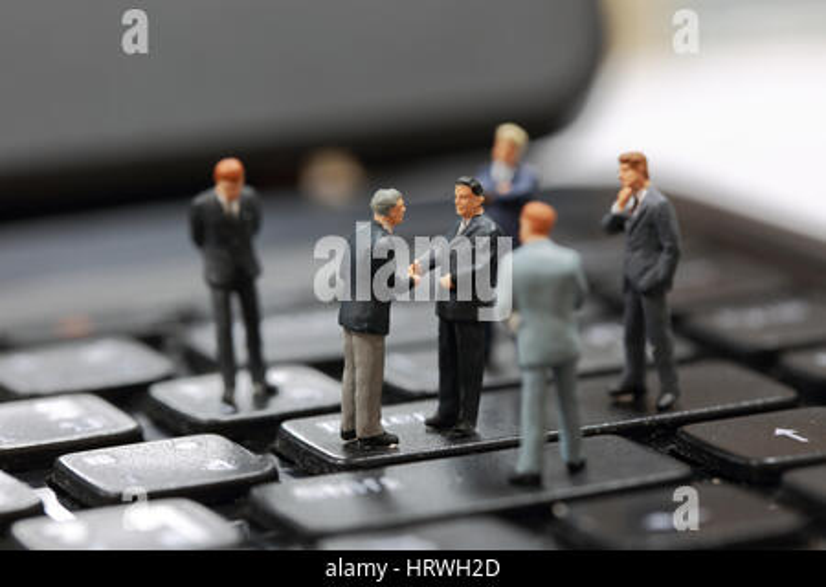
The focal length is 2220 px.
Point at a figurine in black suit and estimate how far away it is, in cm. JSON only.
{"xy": [463, 310], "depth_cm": 16.7}
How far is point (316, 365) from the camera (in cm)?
19.2
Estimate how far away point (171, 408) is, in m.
0.175
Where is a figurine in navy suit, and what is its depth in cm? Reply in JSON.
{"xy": [647, 277], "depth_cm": 17.4}
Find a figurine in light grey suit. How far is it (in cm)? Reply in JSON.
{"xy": [546, 338], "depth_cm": 15.8}
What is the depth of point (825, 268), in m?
0.215
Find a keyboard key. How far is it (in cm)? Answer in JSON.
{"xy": [505, 417], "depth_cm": 17.2}
